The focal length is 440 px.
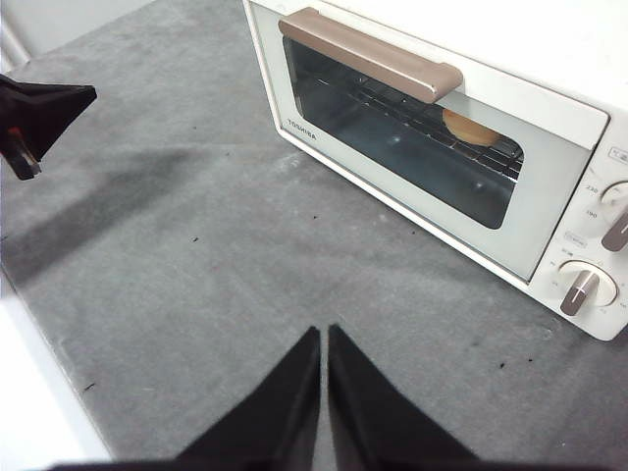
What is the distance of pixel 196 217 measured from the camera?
461 mm

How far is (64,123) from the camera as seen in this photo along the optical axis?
396mm

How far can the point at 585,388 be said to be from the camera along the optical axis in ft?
1.064

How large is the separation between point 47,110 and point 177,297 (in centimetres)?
19.5

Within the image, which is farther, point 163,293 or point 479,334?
point 163,293

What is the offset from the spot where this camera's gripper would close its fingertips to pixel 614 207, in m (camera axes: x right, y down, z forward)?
(0.156, -0.044, 0.116)

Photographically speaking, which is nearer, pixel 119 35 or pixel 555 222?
pixel 555 222

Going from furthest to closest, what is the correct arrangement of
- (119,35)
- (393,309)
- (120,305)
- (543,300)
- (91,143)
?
1. (119,35)
2. (91,143)
3. (120,305)
4. (393,309)
5. (543,300)

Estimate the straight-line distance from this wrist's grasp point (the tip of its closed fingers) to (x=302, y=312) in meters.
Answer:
0.263

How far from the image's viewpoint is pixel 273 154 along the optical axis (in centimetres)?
50.5

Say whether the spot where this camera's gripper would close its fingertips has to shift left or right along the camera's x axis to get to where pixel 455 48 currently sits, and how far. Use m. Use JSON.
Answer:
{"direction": "right", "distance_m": 0.074}

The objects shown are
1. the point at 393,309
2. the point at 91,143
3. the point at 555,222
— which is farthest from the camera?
the point at 91,143

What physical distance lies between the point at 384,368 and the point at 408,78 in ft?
0.712

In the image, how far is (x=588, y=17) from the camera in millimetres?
243

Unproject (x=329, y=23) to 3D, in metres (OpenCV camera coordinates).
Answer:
(0.005, -0.141, 0.297)

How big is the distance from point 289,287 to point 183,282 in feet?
0.337

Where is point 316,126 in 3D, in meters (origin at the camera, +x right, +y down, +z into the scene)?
(-0.005, -0.106, 0.435)

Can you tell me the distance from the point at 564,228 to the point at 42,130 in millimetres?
416

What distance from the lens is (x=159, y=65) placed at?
64.3 centimetres

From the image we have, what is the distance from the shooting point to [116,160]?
529 millimetres

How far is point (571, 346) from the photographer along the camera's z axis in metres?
0.343

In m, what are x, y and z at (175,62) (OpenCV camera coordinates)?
(-0.212, -0.249, 0.644)

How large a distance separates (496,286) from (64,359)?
374mm

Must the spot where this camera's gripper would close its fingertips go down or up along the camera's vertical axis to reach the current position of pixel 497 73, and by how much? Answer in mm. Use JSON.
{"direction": "up", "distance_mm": 115}

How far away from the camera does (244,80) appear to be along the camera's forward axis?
1.961 ft

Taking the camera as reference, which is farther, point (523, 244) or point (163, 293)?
point (163, 293)

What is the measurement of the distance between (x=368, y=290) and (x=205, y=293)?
0.148 metres
